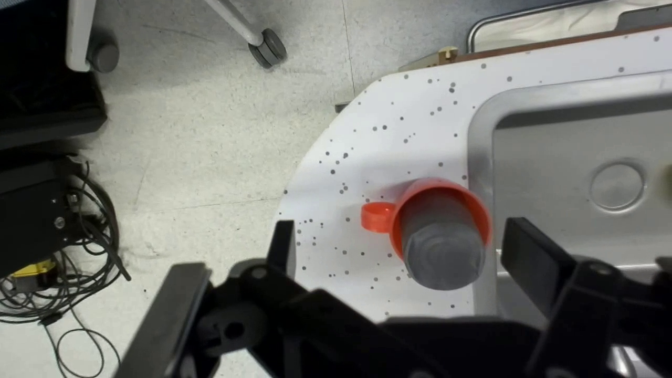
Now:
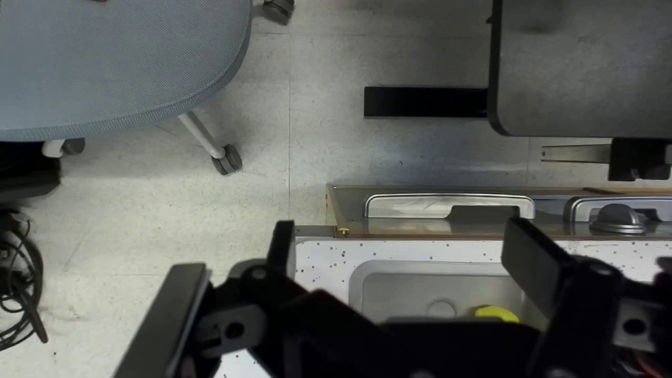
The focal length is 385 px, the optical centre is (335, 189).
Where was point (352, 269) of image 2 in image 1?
[470, 112]
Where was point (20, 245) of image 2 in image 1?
[86, 188]
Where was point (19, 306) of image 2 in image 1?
[101, 249]
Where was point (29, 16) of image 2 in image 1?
out of view
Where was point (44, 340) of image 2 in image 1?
[129, 280]
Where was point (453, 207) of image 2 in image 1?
[622, 15]
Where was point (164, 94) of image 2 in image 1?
out of view
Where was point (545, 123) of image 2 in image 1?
out of view
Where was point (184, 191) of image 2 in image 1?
[234, 106]
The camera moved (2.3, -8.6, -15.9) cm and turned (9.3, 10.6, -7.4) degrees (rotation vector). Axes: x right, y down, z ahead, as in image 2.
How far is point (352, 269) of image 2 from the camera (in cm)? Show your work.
Same point in image 1: (470, 112)
Lens distortion: small
With the camera's turn undone = (470, 112) rotated by (-9.3, -10.6, 7.4) degrees = (397, 190)
Shift in y = 190 - 269 = -79 px
Pixels from centre = 190 - 189 = 1 px
Depth = (focal length * move down - pixels from centre * move ahead) / shift = (385 * (-8.6) - 1 * (-15.9)) / (-79) = (-3311 - (-15.9)) / (-79) = -3295.1 / (-79) = 41.7 cm
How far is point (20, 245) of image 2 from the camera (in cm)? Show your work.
Same point in image 1: (86, 188)
Lens distortion: small
With the camera's turn undone = (86, 188) rotated by (-9.3, -10.6, 7.4) degrees = (-34, 213)
Shift in x = -34 - 20 = -54 px
Pixels from centre = -34 - 335 = -369 px
Depth = (focal length * move right - pixels from centre * move ahead) / shift = (385 * 2.3 - (-369) * (-15.9)) / (-54) = (885.5 - 5867.1) / (-54) = -4981.6 / (-54) = 92.3 cm
